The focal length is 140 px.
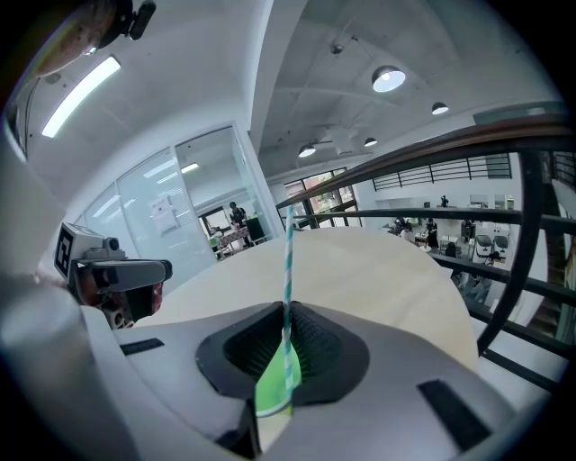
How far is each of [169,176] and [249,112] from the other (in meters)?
1.399

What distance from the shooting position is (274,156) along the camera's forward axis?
14.916 ft

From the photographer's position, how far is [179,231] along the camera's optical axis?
157.3 centimetres

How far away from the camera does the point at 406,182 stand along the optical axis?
195.74 inches

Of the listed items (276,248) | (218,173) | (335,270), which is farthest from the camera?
(218,173)

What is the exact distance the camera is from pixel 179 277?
1.633 metres

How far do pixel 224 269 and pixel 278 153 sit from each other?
5038mm

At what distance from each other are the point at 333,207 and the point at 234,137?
5539 mm

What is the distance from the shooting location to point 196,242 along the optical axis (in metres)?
1.662

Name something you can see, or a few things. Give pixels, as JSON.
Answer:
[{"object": "cup", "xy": [274, 387]}, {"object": "straw", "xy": [288, 261]}]

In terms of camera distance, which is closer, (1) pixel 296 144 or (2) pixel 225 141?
(2) pixel 225 141

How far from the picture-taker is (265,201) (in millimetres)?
1877

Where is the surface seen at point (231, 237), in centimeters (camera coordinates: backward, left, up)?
(-339.7, 146.6, -7.5)

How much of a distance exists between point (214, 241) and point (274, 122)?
373.8 centimetres

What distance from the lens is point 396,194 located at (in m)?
5.717

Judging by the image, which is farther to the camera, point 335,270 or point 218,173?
point 218,173

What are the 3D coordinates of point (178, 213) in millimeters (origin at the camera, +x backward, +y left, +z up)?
(-1544, 1485, 281)

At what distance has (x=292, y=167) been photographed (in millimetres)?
4826
